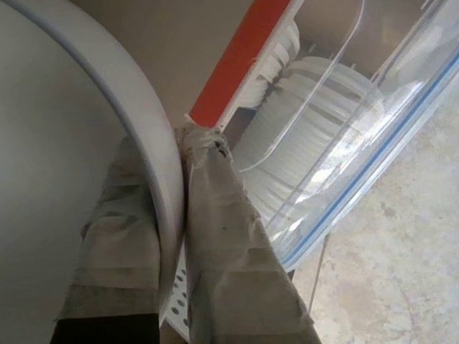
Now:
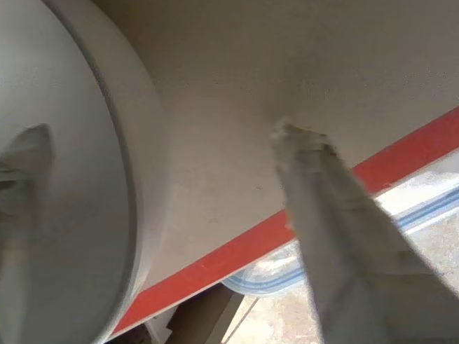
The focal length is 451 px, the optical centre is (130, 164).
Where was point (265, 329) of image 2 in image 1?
[332, 327]
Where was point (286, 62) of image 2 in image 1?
[144, 0]
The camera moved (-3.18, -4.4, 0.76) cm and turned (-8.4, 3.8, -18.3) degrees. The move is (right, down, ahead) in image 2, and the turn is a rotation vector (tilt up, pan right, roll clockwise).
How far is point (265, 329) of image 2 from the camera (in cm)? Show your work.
Same point in image 1: (332, 327)
Lens distortion: small
Corrected for the turn = (332, 327) rotated by (8.4, -3.8, 18.3) degrees = (242, 300)
Disparity in y = 300 - 329 = -29 px
Pixels from centre = 300 - 164 = 136 px
Depth = (focal length * move down - pixels from centre * move ahead) / disparity = (451 * (-4.4) - 136 * 0.76) / (-29) = (-1984.4 - 103.36) / (-29) = -2087.76 / (-29) = 72.0 cm
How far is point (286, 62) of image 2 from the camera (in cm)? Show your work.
Same point in image 1: (144, 0)
Lens distortion: small
Corrected for the turn = (144, 0) rotated by (8.4, -3.8, 18.3) degrees = (179, -69)
Disparity in y = -69 - 62 = -131 px
Pixels from centre = -69 - 164 = -233 px
Depth = (focal length * move down - pixels from centre * move ahead) / disparity = (451 * (-4.4) - (-233) * 0.76) / (-131) = (-1984.4 - (-177.08)) / (-131) = -1807.32 / (-131) = 13.8 cm
